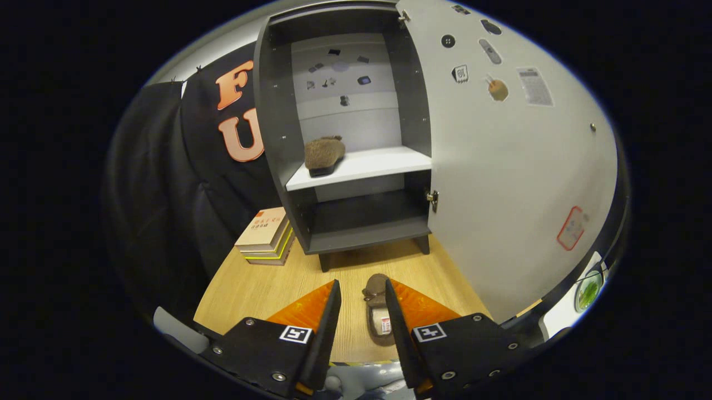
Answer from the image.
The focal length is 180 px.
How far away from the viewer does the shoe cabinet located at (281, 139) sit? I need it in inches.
13.9 inches

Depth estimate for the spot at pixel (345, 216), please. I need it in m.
0.559 meters

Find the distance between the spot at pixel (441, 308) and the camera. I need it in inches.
3.5 inches

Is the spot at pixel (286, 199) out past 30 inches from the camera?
no

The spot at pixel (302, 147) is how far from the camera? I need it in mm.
541 millimeters

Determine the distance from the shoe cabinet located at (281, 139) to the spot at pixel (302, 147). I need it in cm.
19.4 centimeters

